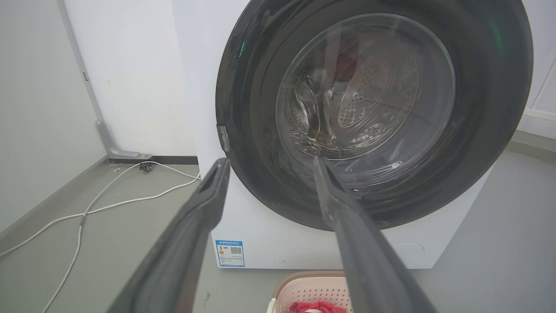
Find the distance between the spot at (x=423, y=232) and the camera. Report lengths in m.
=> 0.533m.
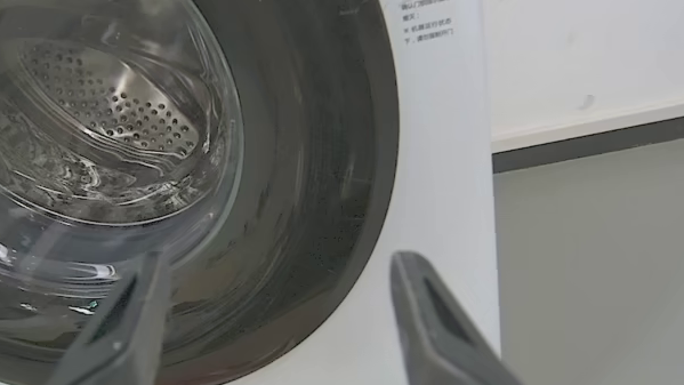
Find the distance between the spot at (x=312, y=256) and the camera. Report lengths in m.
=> 0.404m.
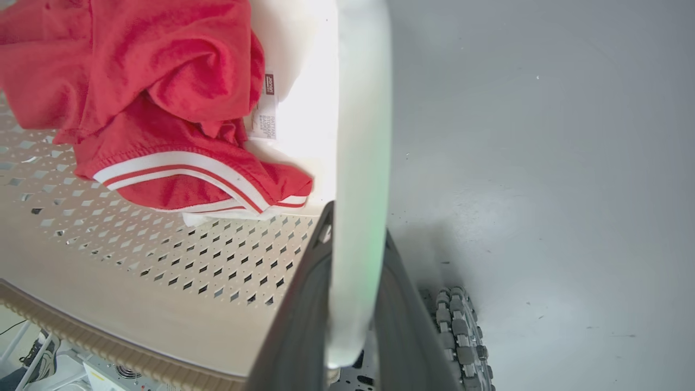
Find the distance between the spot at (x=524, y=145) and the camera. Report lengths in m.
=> 0.369m.
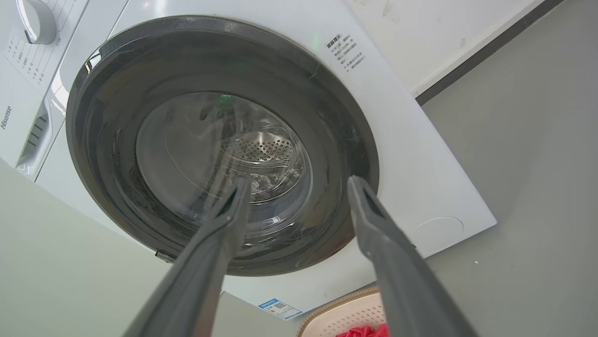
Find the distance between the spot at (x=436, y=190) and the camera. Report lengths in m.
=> 0.461m.
